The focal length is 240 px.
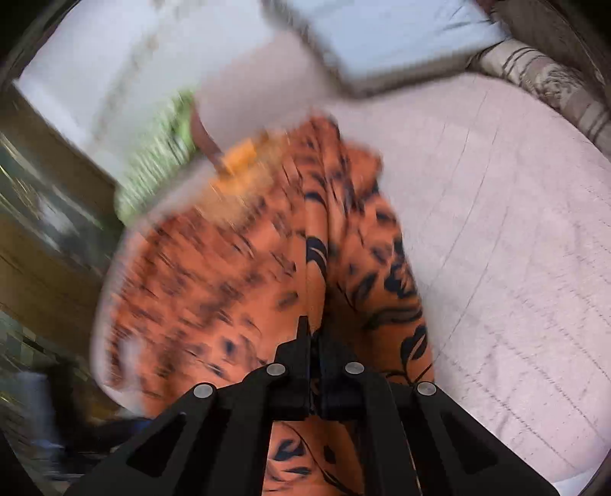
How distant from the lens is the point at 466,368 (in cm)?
14.4

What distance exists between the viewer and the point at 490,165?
209 millimetres

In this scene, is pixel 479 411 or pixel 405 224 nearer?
pixel 479 411

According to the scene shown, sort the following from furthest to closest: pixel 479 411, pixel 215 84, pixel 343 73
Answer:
pixel 215 84 > pixel 343 73 > pixel 479 411

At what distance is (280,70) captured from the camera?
1.547 feet

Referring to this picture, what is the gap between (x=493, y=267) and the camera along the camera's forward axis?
167mm

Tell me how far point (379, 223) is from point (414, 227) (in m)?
0.041

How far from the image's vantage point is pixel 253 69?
0.491 meters

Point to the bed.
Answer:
(516, 236)

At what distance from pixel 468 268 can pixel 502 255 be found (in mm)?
40

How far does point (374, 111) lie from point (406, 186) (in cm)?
22.4

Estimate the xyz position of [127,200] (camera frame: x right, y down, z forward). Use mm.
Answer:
(-773, -258, 762)

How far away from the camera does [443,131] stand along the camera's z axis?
26.9 cm

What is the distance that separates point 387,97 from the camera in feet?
1.246

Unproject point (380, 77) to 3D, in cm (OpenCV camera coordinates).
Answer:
(13.6, -35.0, 33.6)

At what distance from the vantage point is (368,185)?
0.259m

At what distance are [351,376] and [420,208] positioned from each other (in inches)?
8.62

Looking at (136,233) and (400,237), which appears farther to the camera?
(136,233)
